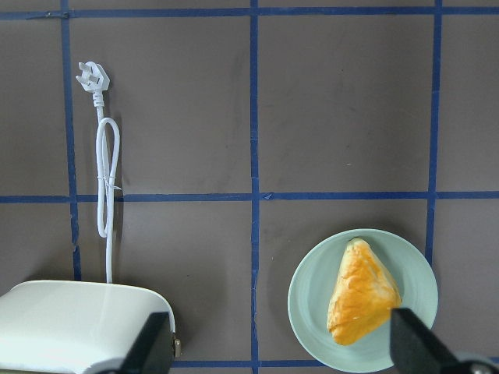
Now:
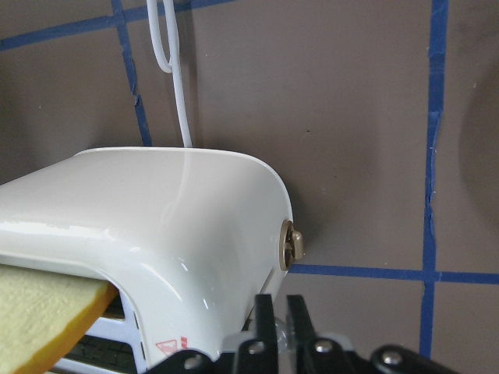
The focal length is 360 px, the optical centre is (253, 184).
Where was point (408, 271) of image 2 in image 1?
[243, 361]
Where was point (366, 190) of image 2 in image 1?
[219, 311]
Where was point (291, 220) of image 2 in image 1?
[174, 332]
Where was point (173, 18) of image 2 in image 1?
[112, 207]
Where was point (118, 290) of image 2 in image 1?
out of view
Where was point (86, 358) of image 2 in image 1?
out of view
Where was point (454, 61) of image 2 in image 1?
[262, 246]
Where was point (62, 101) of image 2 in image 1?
[14, 243]
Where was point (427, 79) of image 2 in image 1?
[250, 253]
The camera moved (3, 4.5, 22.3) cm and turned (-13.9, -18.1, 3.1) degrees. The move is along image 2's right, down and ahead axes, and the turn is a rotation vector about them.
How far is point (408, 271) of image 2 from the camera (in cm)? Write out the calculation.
Match in image 1: (243, 361)
Lens distortion: small
With the camera's turn undone = (243, 361) rotated by (13.9, 18.1, -3.1) degrees = (363, 264)
Parallax in x = 363 − 408 = -45 px
Pixels from centre = 363 − 253 = 110 px
Depth = (focal length × move right − pixels from centre × move ahead) ÷ parallax = (360 × 3 − 110 × 22.3) ÷ (-45) = (1080 − 2453) ÷ (-45) = -1373 ÷ (-45) = 30.5 cm
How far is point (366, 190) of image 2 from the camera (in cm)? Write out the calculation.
Match in image 1: (219, 311)
Lens distortion: small
With the camera's turn undone = (219, 311) rotated by (13.9, 18.1, -3.1) degrees = (338, 219)
Parallax in y = 219 − 190 = 29 px
Pixels from centre = 219 − 184 = 35 px
Depth = (focal length × move down − pixels from centre × move ahead) ÷ parallax = (360 × 4.5 − 35 × 22.3) ÷ 29 = (1620 − 780.5) ÷ 29 = 839.5 ÷ 29 = 28.9 cm
